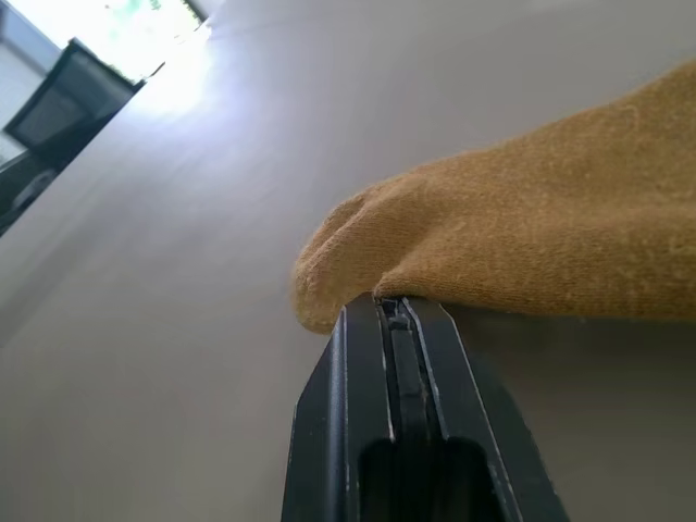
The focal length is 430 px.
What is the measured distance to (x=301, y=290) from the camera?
122mm

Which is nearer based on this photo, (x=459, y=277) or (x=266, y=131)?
(x=459, y=277)

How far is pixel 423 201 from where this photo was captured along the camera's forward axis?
10.9cm

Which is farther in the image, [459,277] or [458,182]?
[458,182]

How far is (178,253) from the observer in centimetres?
22.9

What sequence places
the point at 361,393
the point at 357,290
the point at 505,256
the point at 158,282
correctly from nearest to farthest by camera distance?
the point at 361,393, the point at 505,256, the point at 357,290, the point at 158,282

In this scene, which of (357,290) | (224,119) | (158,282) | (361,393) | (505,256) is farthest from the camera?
(224,119)

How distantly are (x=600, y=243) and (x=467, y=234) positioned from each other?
27 millimetres

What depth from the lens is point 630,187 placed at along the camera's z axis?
0.087 metres

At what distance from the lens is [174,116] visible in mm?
403

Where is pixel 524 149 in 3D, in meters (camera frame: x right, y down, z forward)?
(0.048, -0.029, 0.110)

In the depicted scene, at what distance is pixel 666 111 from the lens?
9.6 cm

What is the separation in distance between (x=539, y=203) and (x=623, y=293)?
0.030m

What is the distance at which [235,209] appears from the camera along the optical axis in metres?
0.222

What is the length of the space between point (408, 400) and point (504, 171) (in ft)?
0.230

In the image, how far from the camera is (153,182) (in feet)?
1.062

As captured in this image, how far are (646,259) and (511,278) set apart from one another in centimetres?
2.1

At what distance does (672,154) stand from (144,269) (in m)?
0.241

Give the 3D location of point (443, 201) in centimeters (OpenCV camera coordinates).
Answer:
(2.5, -1.5, 10.7)

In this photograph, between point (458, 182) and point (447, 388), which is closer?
point (447, 388)

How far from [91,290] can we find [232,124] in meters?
0.144

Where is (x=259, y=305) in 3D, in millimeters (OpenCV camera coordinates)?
(-32, 17, 165)

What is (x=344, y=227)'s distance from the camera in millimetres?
117
